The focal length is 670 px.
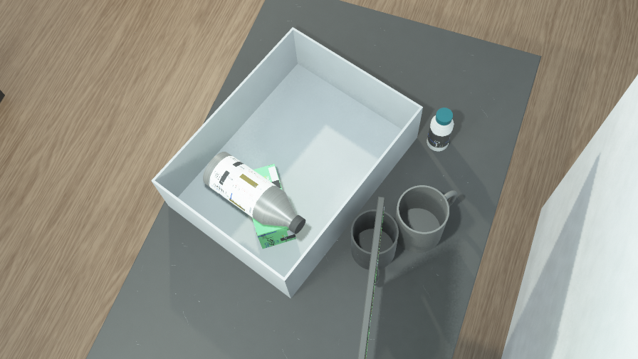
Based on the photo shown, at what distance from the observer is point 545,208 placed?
6.387 feet

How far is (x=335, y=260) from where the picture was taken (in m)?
1.219

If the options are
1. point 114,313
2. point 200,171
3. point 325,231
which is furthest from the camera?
point 200,171

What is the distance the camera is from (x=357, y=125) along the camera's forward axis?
1325 millimetres

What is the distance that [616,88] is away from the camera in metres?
2.167

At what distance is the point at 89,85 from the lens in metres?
2.265

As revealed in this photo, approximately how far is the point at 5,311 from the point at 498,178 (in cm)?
149.5

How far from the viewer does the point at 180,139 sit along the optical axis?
2.165 metres

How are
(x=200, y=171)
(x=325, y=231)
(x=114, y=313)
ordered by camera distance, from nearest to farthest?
(x=325, y=231)
(x=114, y=313)
(x=200, y=171)

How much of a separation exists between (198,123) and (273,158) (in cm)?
94.4

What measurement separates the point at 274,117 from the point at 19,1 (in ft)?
5.130

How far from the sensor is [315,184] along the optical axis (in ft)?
4.194

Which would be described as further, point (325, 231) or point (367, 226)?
point (367, 226)

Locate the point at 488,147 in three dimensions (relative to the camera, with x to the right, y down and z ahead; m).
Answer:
(0.328, -0.063, 1.296)

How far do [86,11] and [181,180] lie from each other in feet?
4.629

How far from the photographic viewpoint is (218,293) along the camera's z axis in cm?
120.4

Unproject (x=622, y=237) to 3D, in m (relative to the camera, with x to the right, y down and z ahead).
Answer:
(0.485, 0.093, 1.066)

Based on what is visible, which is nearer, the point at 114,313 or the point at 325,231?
the point at 325,231

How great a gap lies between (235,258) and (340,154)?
0.286 metres

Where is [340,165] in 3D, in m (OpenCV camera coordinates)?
(0.041, -0.027, 1.292)

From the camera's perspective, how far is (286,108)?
134.8cm

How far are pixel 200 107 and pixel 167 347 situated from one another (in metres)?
1.174
